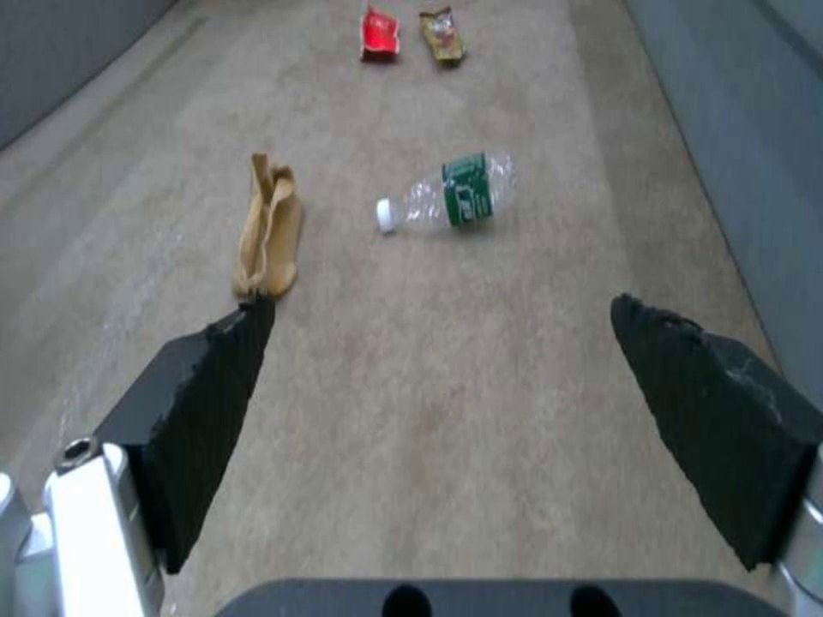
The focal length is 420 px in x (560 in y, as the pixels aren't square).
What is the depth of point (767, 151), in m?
0.41
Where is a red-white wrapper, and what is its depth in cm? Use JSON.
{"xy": [378, 32], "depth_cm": 86.4}
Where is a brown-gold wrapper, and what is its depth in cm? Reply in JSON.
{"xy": [441, 35], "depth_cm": 88.4}
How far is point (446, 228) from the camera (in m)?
0.55
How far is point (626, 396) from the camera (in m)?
0.39
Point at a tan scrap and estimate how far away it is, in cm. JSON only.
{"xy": [271, 231], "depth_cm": 53.3}
